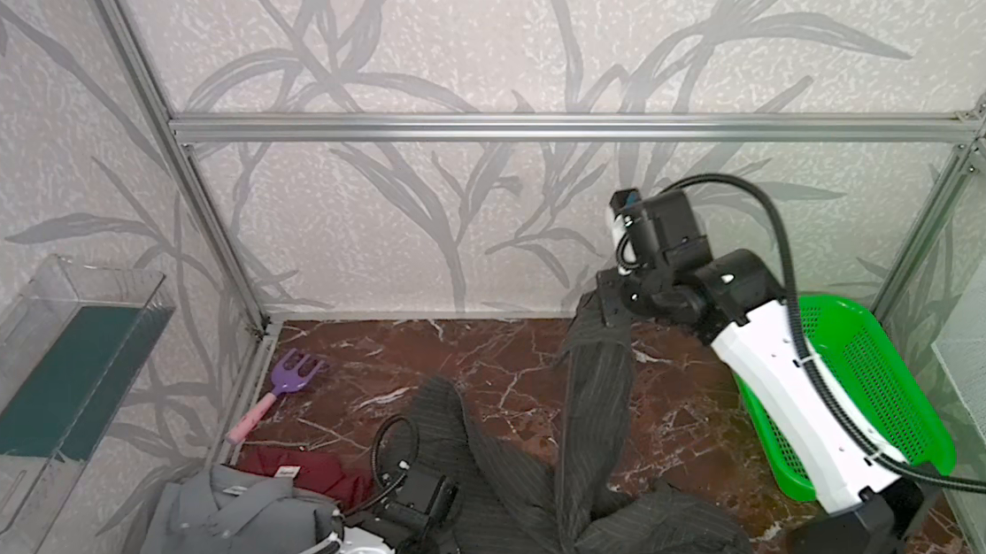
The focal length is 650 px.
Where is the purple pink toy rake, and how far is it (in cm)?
(288, 375), 114.7 cm
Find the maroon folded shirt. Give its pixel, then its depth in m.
(321, 473), 1.018 m
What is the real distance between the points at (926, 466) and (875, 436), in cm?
4.4
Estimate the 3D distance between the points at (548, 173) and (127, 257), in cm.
63.2
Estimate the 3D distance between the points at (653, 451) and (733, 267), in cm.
52.0
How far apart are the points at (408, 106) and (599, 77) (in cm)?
28.5
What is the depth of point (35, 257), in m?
0.75
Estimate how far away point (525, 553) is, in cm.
94.1
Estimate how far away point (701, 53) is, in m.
0.91
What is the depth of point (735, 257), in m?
0.59
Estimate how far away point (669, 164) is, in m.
1.05
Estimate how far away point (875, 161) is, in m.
1.05
